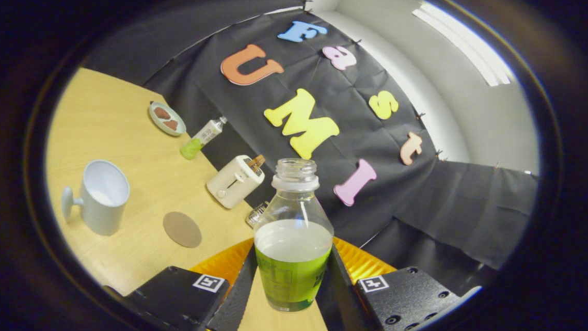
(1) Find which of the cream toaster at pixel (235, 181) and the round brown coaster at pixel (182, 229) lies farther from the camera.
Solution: the cream toaster
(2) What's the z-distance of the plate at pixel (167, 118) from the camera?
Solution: 19.9 inches
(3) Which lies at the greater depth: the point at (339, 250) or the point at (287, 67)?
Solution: the point at (287, 67)
